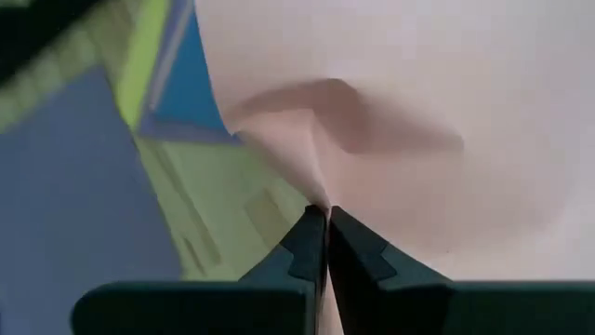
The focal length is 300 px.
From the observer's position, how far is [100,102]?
0.385 metres

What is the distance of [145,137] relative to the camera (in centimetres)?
35.3

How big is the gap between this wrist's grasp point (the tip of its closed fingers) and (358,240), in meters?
0.033

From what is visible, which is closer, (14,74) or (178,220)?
(178,220)

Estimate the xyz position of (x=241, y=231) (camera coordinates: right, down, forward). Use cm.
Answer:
(-5.7, 6.1, 29.7)

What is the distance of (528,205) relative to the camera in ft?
0.480

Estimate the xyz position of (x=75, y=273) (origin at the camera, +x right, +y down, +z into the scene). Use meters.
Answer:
(-0.254, 0.119, 0.339)

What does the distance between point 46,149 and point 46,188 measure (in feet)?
0.178

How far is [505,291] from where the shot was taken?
3.4 cm

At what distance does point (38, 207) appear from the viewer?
0.376 m

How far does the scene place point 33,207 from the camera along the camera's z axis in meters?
0.378

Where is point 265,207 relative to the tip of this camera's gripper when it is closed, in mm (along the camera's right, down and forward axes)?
(-43, 20, 187)

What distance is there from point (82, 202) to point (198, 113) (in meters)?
0.181

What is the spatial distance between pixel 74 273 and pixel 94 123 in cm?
18.1

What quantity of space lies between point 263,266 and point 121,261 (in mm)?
333

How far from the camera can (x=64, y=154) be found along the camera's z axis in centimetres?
38.3

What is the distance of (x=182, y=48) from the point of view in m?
0.366

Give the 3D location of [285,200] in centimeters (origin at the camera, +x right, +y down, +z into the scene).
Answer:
(-1.3, 3.1, 29.2)

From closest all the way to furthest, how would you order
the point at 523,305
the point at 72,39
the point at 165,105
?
1. the point at 523,305
2. the point at 165,105
3. the point at 72,39

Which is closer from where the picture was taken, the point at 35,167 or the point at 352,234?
the point at 352,234

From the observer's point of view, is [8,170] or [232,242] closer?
[232,242]

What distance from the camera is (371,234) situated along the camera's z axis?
8.0cm

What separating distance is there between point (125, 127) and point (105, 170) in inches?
2.26

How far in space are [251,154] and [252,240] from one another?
86mm

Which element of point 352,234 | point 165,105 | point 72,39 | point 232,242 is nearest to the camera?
point 352,234

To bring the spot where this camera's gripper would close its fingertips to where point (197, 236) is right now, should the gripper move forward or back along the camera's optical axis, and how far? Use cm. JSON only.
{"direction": "forward", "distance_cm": 20.0}

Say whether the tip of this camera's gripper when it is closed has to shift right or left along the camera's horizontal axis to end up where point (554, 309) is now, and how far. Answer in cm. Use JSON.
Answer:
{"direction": "right", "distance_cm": 1.9}
